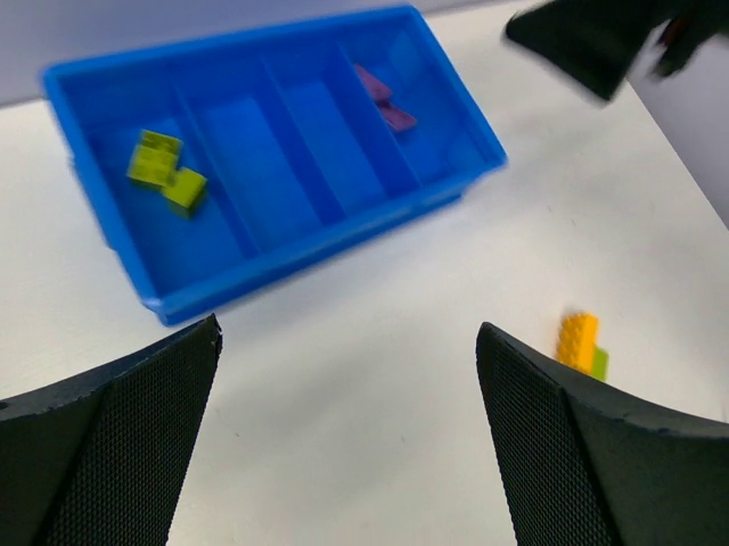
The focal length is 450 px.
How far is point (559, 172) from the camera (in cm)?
57.1
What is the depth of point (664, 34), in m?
0.23
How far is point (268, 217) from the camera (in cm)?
42.0
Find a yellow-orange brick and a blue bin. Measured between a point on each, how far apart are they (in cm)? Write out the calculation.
Yellow-orange brick: pixel (578, 334), depth ≈ 46.9 cm
Blue bin: pixel (275, 116), depth ≈ 42.6 cm
Offset in the image plane ≈ 37.9 cm
Depth offset = 46.9 - 42.6 = 4.3 cm
Straight-line distance = √(offset in the image plane² + depth offset²) = √(37.9² + 4.3²) = 38.1 cm
